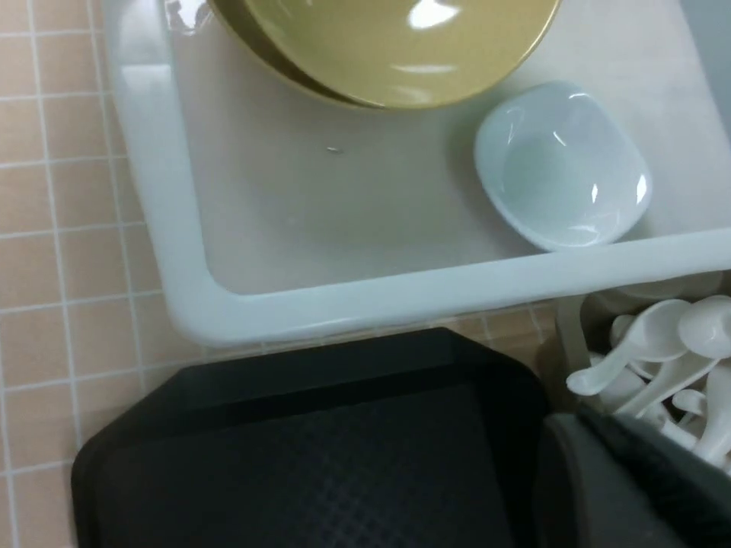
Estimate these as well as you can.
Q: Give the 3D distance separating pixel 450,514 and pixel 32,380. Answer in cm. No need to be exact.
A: 27 centimeters
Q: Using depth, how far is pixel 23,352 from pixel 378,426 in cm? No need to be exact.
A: 22 centimeters
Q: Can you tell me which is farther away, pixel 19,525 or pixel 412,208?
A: pixel 412,208
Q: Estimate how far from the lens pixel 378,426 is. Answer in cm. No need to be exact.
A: 45 centimeters
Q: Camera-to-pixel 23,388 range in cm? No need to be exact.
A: 40 centimeters
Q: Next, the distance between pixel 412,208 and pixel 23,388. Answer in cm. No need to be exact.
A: 28 centimeters
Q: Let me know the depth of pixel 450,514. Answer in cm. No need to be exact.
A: 44 centimeters
